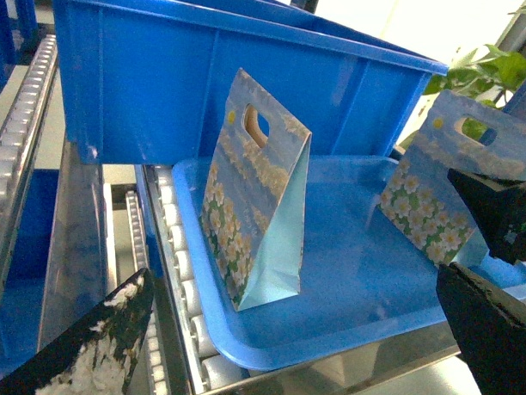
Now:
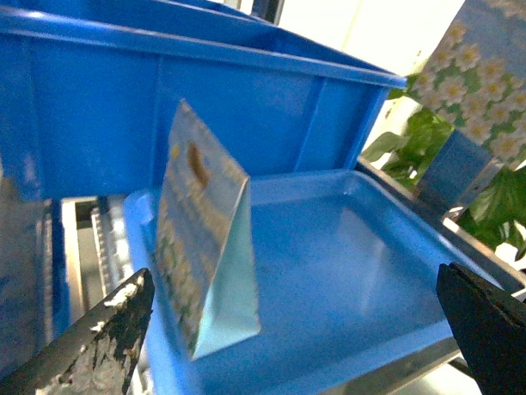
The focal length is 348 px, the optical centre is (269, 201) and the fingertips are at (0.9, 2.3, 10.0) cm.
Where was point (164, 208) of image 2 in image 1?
[215, 172]
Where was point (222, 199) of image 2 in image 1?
[282, 153]
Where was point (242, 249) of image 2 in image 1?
[296, 205]
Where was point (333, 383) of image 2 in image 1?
[364, 341]
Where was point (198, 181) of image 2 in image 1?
[255, 142]
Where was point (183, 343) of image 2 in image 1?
[229, 296]
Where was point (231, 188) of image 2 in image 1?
[293, 142]
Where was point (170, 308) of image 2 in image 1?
[216, 265]
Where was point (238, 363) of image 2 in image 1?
[277, 317]
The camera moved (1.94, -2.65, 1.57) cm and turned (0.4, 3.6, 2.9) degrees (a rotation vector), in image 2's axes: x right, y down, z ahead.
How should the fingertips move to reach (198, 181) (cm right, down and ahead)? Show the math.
In image 1: (255, 142)
Lens distortion: small
Without the rotation = (255, 142) rotated by (-0.4, -3.6, -2.9) degrees = (230, 146)
Parallax in y = 146 - 181 = -35 px
Pixels from centre = 146 - 201 = -55 px
Depth = (focal length · move down - pixels from centre · move ahead) / parallax = (348 · (-2.65) - (-55) · 1.57) / (-35) = (-922.2 - (-86.35)) / (-35) = -835.85 / (-35) = 23.9 cm
Right of the camera = (x - centre x) · depth / focal length = (198 - 269) · 23.9 / 348 = -4.9 cm
Down from the camera = (y - centre y) · depth / focal length = (181 - 201) · 23.9 / 348 = -1.4 cm
Offset = (right, down, depth) - fingertips = (-4.9, -1.4, 23.9) - (0.9, 2.3, 10.0) = (-5.8, -3.7, 13.9) cm
Between the fingers? no
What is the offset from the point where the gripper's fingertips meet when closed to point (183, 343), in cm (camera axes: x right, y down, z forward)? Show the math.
In image 1: (229, 296)
Lens distortion: small
Without the rotation = (229, 296) rotated by (-0.4, -3.6, -2.9) degrees = (212, 302)
Parallax in y = 302 - 343 = -41 px
Pixels from centre = 302 - 201 = 101 px
Depth = (focal length · move down - pixels from centre · move ahead) / parallax = (348 · (-2.65) - 101 · 1.57) / (-41) = (-922.2 - 158.57) / (-41) = -1080.77 / (-41) = 26.4 cm
Right of the camera = (x - centre x) · depth / focal length = (183 - 269) · 26.4 / 348 = -6.5 cm
Down from the camera = (y - centre y) · depth / focal length = (343 - 201) · 26.4 / 348 = 10.8 cm
Offset = (right, down, depth) - fingertips = (-6.5, 10.8, 26.4) - (0.9, 2.3, 10.0) = (-7.4, 8.5, 16.4) cm
Between the fingers? no
